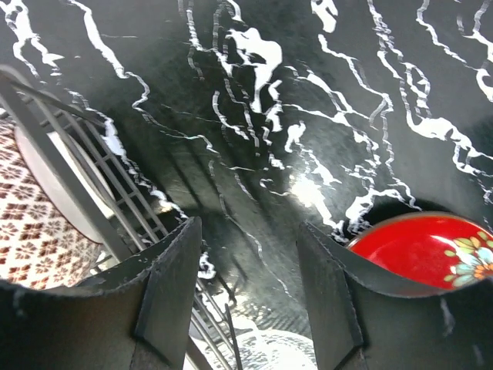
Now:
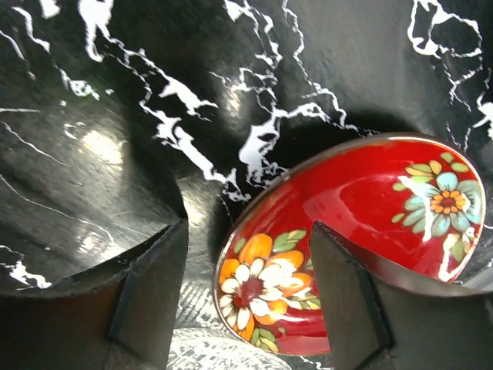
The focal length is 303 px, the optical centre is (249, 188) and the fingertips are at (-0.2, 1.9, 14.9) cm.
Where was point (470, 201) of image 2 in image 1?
out of view
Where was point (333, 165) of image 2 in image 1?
[405, 225]
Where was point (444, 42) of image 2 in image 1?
[477, 167]
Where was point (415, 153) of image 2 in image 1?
[460, 229]
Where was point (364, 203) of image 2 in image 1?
[422, 260]
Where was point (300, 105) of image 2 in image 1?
[386, 189]
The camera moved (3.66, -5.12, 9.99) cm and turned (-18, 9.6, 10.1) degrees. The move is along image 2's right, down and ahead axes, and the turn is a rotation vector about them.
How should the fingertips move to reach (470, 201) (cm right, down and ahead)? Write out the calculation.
Same point in image 1: out of view, so can't triangulate
Depth ≈ 16.4 cm
Right of the camera = (x - centre x) · depth / focal length = (470 - 249) · 16.4 / 303 = 12.0 cm
Down from the camera = (y - centre y) · depth / focal length = (201 - 188) · 16.4 / 303 = 0.7 cm
From the fingertips = (right, down, depth) - fingertips = (12.0, 0.7, 16.4) - (-0.2, 1.9, 14.9) = (12.2, -1.2, 1.5) cm
Is that point where the fingertips would close? no
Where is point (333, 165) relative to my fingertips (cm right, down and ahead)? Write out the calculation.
Same point in image 1: (405, 225)
Lens distortion: small
Corrected for the turn = (405, 225) rotated by (18, -9.6, -10.1) degrees = (344, 107)
Shift in y = 107 - 165 = -58 px
Pixels from centre = 107 - 188 = -81 px
Depth = (focal length · move down - pixels from centre · move ahead) / shift = (303 · (-5.12) - (-81) · 9.99) / (-58) = (-1551.36 - (-809.19)) / (-58) = -742.17 / (-58) = 12.8 cm
Right of the camera = (x - centre x) · depth / focal length = (333 - 249) · 12.8 / 303 = 3.5 cm
Down from the camera = (y - centre y) · depth / focal length = (165 - 188) · 12.8 / 303 = -1.0 cm
From the fingertips = (right, down, depth) - fingertips = (3.5, -1.0, 12.8) - (-0.2, 1.9, 14.9) = (3.7, -2.9, -2.1) cm
Is that point where the fingertips would close? no
